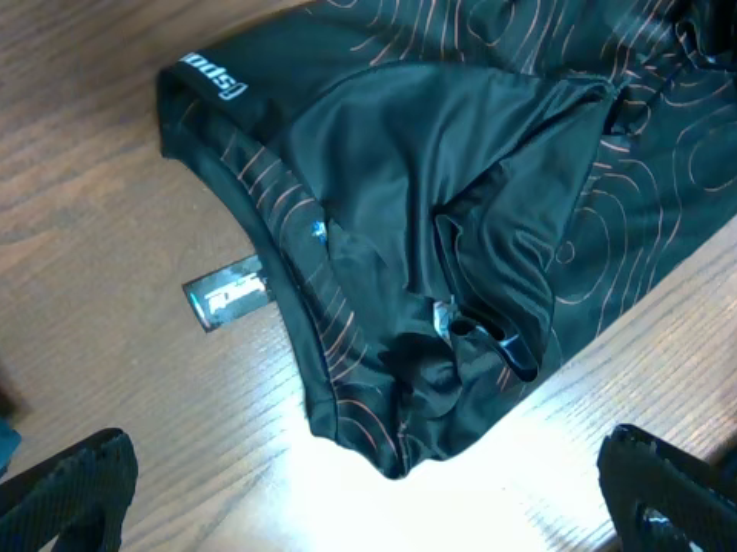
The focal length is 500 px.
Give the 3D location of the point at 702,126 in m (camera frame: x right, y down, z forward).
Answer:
(0.227, -0.102, 0.336)

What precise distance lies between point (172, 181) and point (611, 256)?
0.277 m

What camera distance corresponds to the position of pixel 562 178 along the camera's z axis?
0.313 metres

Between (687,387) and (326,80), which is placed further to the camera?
(687,387)

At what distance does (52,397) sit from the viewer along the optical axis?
0.907 ft

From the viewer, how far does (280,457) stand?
303 millimetres

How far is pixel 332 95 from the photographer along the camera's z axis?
0.285m

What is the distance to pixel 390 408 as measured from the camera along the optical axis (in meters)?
0.308

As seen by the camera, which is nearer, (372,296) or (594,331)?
(372,296)

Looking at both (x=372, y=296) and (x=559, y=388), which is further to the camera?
(x=559, y=388)

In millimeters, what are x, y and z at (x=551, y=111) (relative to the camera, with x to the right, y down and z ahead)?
(116, -104, 314)

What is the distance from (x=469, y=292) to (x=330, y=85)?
5.80 inches

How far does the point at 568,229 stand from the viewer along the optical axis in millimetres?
323

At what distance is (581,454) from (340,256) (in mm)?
217

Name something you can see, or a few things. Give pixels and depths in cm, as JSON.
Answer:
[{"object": "bunched jersey", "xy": [458, 230], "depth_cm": 30.2}, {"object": "small label", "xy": [224, 296], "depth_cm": 29.0}]

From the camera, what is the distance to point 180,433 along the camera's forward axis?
29.1cm

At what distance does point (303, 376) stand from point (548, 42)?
0.852 ft

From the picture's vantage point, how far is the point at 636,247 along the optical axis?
1.082ft
